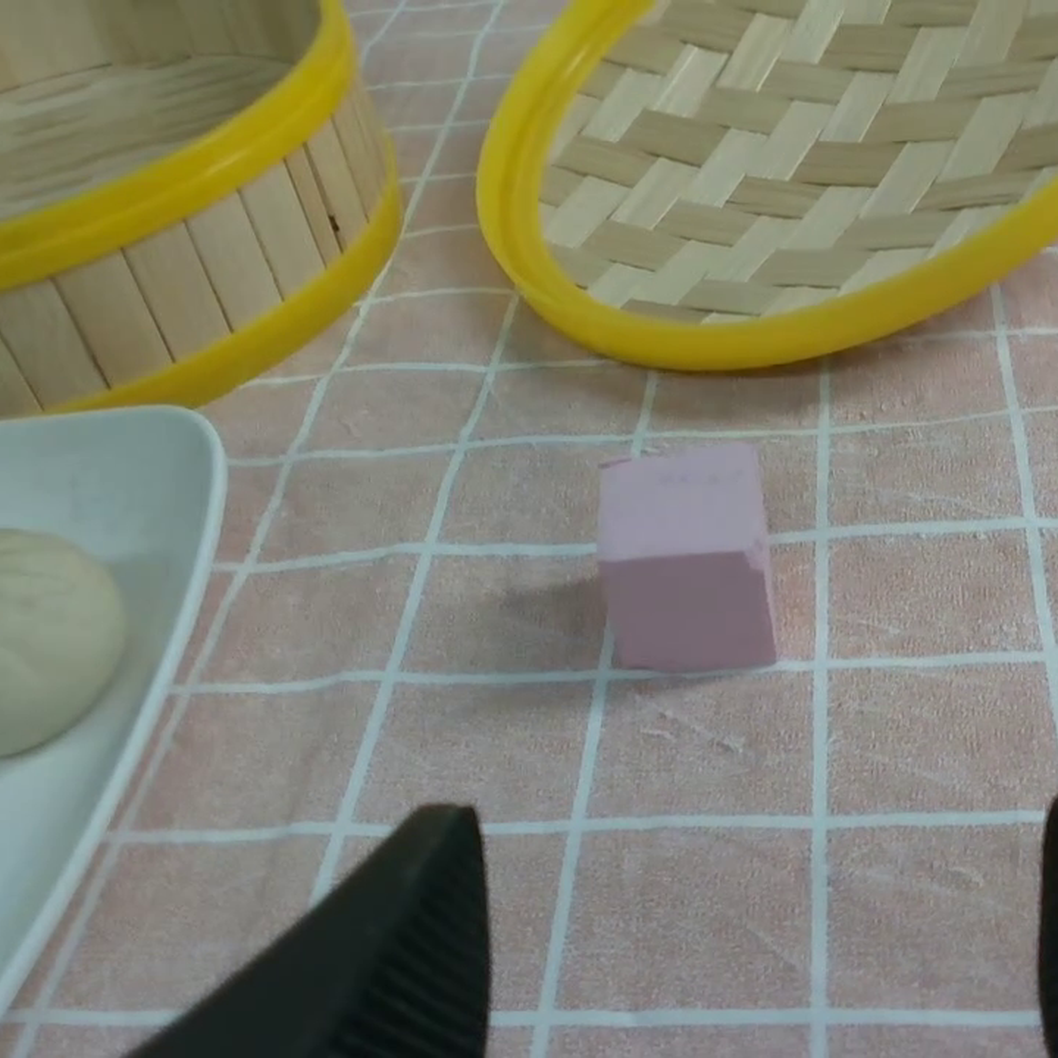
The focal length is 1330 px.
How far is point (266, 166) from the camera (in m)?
0.380
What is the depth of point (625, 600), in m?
0.278
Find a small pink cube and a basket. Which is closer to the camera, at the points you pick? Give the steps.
Small pink cube: at (682, 497), depth ≈ 27.9 cm
Basket: at (779, 166), depth ≈ 41.5 cm
Compare the depths: 27.9 < 41.5
Closer to the camera: small pink cube
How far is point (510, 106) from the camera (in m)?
0.442
